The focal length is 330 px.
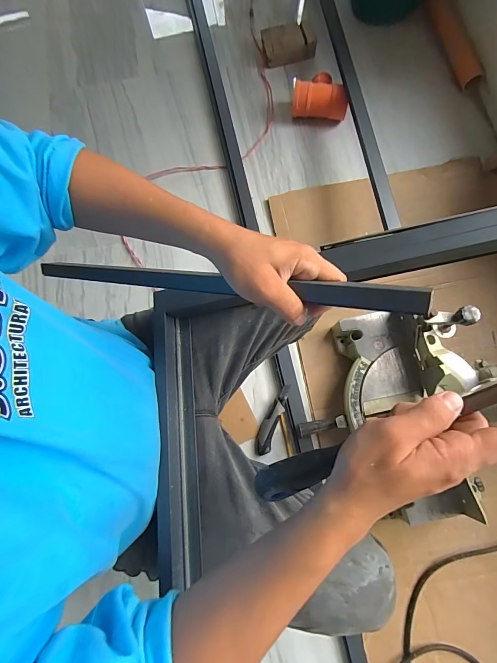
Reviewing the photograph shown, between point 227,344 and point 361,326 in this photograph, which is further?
point 361,326

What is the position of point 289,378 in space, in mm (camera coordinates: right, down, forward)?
(99, 114, 815)

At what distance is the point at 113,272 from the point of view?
0.41 meters

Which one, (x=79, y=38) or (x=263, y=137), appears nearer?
(x=263, y=137)

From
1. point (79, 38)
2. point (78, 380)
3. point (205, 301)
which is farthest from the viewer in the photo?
point (79, 38)

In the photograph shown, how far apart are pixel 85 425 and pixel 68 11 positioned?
1.65 metres

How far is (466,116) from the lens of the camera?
100.4 centimetres

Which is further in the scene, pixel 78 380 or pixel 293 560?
pixel 78 380

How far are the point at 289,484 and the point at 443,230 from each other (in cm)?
31.3

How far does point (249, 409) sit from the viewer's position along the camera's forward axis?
0.82m

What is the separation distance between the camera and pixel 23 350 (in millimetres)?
241

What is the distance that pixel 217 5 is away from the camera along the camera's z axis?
1.20m

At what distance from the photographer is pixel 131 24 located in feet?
4.03

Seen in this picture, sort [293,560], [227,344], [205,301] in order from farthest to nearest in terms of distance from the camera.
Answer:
1. [227,344]
2. [205,301]
3. [293,560]

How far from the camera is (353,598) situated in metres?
0.37

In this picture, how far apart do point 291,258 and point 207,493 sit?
0.32 metres

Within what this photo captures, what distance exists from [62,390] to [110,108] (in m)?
1.28

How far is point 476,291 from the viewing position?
880mm

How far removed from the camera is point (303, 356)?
0.86 m

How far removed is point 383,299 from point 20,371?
273 millimetres

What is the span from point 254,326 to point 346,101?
85.7cm

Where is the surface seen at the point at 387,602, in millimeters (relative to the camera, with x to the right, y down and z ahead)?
(154, 302, 372)

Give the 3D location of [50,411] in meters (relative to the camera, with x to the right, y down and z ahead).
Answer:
(-0.148, 0.060, 0.250)
